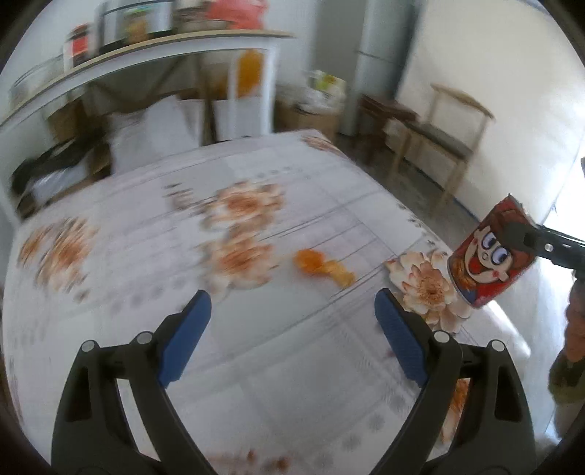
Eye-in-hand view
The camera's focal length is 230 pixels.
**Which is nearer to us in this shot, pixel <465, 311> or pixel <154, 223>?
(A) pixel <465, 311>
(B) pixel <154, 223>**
A

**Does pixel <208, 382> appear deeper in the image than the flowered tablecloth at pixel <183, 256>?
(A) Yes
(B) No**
B

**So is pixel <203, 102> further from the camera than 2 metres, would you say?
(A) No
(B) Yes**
A

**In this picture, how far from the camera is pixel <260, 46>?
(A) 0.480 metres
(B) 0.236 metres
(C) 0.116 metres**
A

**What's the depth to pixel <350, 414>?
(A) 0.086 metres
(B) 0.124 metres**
B

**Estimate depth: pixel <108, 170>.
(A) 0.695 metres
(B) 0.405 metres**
A

